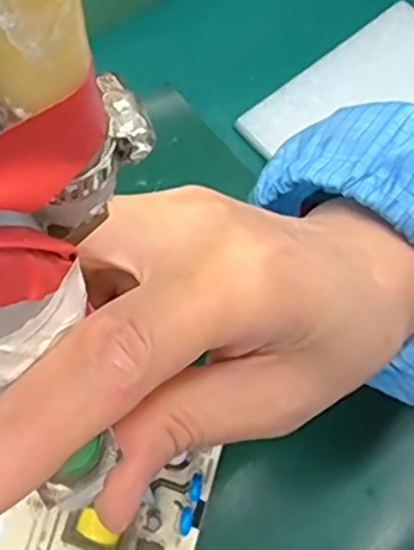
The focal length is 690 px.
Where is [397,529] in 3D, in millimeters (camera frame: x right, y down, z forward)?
(82, 111, 336)

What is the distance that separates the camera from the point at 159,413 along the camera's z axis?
0.16 metres

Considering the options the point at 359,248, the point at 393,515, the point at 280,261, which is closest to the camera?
the point at 280,261

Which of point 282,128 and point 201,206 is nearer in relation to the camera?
point 201,206

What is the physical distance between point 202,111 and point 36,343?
0.971 ft

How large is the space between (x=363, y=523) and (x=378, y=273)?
182mm

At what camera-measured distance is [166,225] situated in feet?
0.53

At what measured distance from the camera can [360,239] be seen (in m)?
0.21

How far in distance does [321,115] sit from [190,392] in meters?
0.27

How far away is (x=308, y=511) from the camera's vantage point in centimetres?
34.4

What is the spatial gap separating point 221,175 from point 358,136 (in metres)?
0.16

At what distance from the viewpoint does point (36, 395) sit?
0.12m

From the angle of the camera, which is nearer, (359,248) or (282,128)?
(359,248)

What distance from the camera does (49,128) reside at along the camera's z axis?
10.2 cm

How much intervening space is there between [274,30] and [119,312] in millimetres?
341

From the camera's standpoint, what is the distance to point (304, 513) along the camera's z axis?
0.34 meters

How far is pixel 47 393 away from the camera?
125 mm

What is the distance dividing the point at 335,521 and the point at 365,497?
1.8cm

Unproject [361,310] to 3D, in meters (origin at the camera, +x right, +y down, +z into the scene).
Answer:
(0.038, 0.008, 0.181)

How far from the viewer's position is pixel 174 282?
142 millimetres

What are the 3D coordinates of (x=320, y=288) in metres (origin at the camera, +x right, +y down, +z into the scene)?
(0.026, 0.003, 0.167)

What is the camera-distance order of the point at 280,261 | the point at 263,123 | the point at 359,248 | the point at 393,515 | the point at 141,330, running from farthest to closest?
1. the point at 263,123
2. the point at 393,515
3. the point at 359,248
4. the point at 280,261
5. the point at 141,330

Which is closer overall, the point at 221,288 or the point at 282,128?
the point at 221,288
